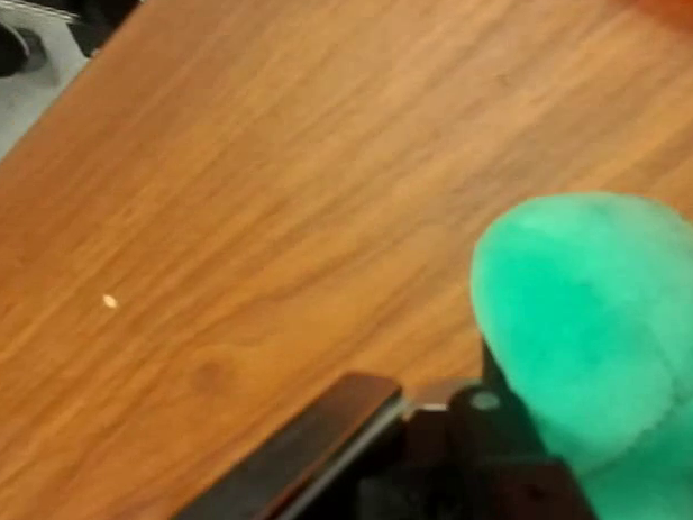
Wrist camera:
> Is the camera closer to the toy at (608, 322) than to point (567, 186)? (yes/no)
Yes.
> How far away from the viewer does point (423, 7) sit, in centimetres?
Approx. 24.1 centimetres.
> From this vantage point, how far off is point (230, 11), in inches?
Approx. 10.8 inches.
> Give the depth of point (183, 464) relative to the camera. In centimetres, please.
Approx. 30.2 centimetres.
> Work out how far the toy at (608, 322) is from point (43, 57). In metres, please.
Approx. 1.309 metres.
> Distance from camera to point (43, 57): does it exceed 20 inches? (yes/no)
Yes.
